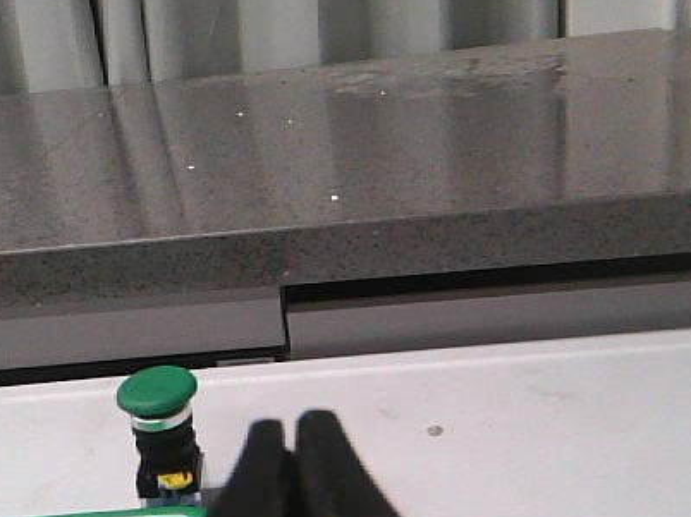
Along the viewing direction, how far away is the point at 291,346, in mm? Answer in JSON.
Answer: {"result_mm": 572}
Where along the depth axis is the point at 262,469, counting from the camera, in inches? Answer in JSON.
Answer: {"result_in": 3.8}
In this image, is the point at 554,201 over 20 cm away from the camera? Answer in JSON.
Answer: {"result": true}
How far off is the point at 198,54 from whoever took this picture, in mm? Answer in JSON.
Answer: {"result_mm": 1139}
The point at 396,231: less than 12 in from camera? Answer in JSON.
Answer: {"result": false}
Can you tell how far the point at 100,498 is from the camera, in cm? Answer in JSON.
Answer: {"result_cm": 44.5}
